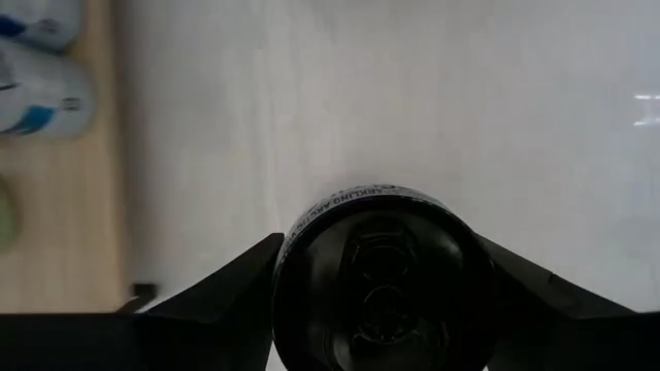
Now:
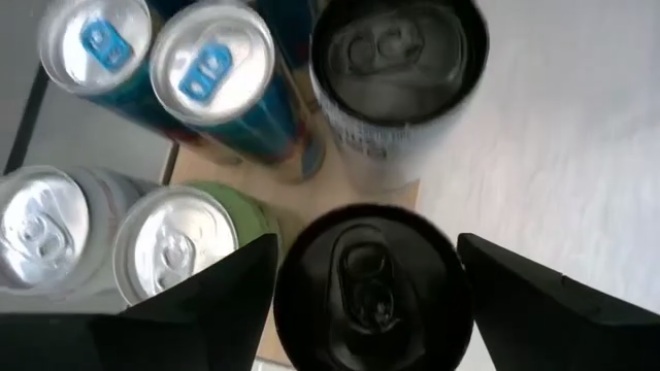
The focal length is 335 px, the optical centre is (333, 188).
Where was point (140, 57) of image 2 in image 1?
out of view
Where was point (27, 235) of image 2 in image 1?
out of view
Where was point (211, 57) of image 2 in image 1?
out of view
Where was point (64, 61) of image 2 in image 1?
out of view
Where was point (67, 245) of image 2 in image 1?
out of view
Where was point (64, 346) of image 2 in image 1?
on the gripper
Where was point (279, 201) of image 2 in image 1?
out of view
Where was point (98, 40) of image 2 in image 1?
out of view
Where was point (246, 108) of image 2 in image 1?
out of view
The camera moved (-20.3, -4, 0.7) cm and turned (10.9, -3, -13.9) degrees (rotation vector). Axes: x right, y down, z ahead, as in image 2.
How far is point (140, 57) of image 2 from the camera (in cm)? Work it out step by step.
In image 1: out of view, so can't triangulate
Depth by eye ≈ 13.5 cm
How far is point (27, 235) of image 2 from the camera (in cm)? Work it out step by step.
In image 1: out of view, so can't triangulate
Depth by eye ≈ 14.1 cm
